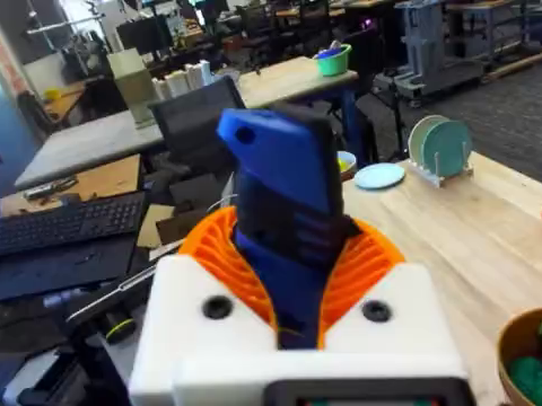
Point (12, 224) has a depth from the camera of 1.10 meters.
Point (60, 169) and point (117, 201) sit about 1.19 meters from each other.
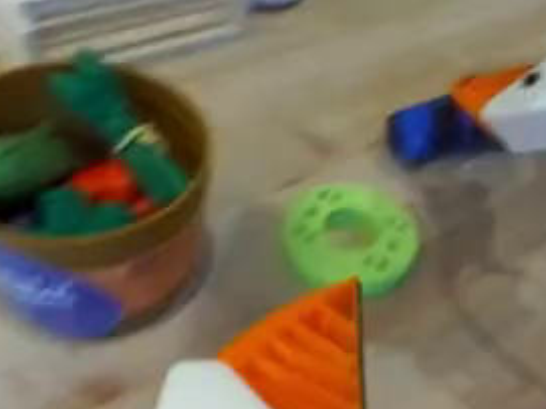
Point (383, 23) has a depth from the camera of 0.68 meters.
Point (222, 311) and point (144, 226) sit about 0.10 meters from each other.
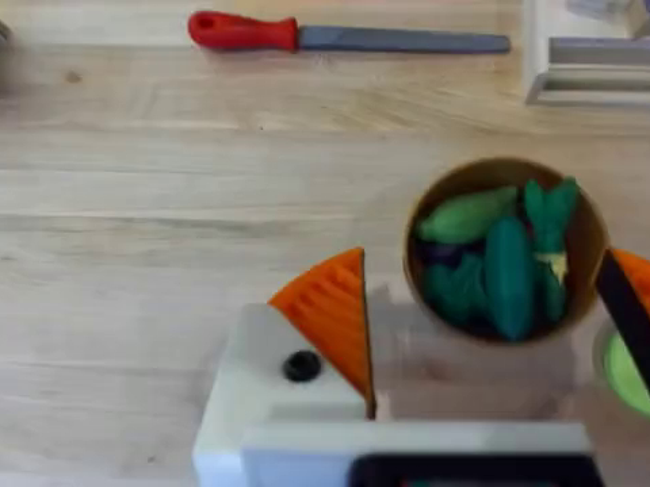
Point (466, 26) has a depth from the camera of 0.48 meters.
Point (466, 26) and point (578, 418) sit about 0.37 meters from each other.
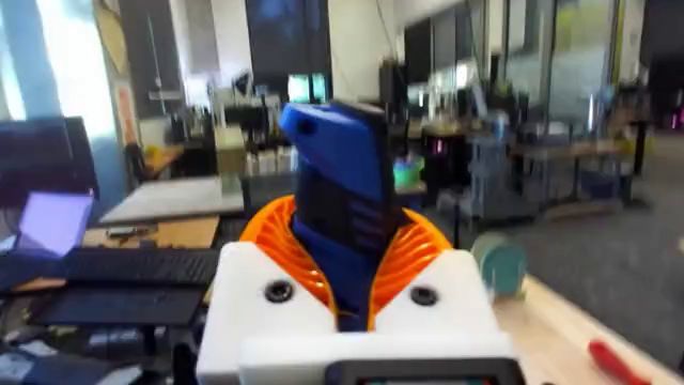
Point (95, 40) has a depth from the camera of 2.76 meters.
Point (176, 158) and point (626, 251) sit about 4.63 meters from each other.
